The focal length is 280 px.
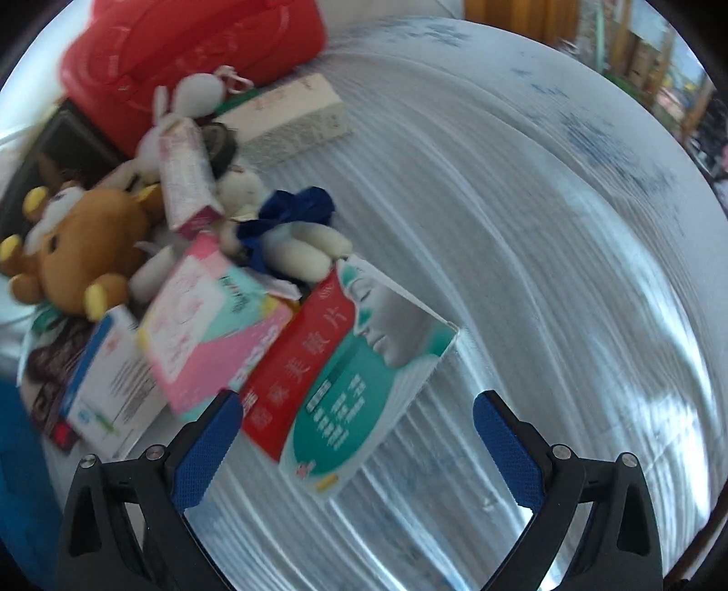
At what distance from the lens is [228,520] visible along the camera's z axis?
0.428ft

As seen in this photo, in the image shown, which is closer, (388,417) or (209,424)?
(209,424)

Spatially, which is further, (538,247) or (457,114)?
(457,114)

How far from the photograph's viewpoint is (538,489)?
53 mm

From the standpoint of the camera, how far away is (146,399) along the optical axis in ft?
0.451

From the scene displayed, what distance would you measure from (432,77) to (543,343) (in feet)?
0.873

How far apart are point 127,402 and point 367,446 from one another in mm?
162

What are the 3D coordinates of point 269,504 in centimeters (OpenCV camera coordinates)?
(-5.2, 11.4, 13.0)

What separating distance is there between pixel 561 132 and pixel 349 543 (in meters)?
0.344

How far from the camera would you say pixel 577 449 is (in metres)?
0.105

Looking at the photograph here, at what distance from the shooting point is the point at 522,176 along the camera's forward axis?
155 millimetres

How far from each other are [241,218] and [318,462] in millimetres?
135

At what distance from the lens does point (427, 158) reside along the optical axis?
0.172 meters

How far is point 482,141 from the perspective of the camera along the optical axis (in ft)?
0.554

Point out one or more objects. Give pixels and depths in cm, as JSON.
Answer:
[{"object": "pink packet", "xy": [204, 328], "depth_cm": 11.9}, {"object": "red-and-teal cardboard box", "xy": [345, 363], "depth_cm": 12.6}]

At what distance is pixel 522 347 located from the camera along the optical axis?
12.8 centimetres

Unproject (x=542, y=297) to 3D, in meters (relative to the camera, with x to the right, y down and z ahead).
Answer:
(0.103, -0.008, 0.133)

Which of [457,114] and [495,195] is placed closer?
[495,195]
